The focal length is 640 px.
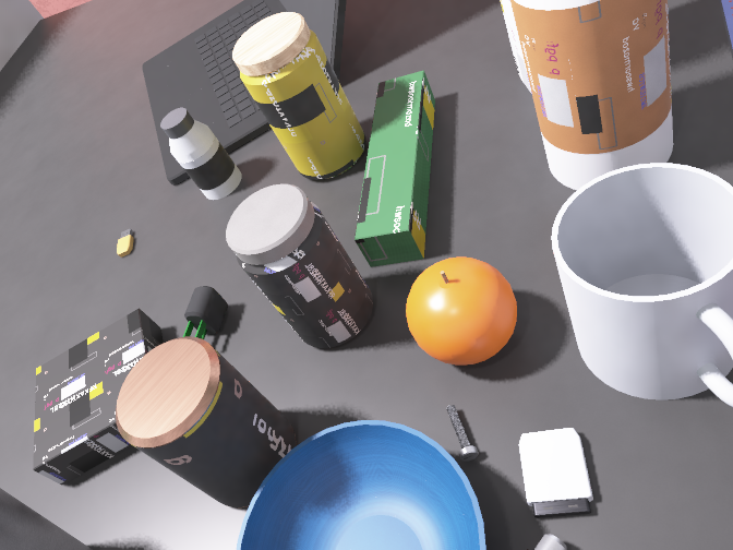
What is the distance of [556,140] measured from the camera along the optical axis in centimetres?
46.7

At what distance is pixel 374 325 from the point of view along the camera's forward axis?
489mm

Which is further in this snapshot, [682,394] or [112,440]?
[112,440]

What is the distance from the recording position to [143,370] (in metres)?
0.39

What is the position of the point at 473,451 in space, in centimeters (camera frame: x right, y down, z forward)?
(6.4, 10.6, 39.2)

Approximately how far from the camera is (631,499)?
355 mm

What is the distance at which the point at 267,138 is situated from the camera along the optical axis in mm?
699

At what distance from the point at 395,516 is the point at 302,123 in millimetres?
332

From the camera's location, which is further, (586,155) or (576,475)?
(586,155)

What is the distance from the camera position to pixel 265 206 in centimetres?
42.7

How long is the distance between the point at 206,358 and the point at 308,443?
82mm

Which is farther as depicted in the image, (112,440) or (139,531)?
(112,440)

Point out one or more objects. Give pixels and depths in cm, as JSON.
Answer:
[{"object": "box", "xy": [397, 172], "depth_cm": 52.7}, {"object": "bolt", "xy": [461, 437], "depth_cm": 40.1}, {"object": "plug", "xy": [124, 243], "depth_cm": 66.7}]

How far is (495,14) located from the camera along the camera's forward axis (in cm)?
67.5

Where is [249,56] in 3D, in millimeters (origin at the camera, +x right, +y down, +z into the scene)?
(-97, -180, 523)

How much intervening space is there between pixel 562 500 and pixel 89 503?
13.74 inches

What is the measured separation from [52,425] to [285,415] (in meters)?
0.20

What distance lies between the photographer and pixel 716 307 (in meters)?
0.31
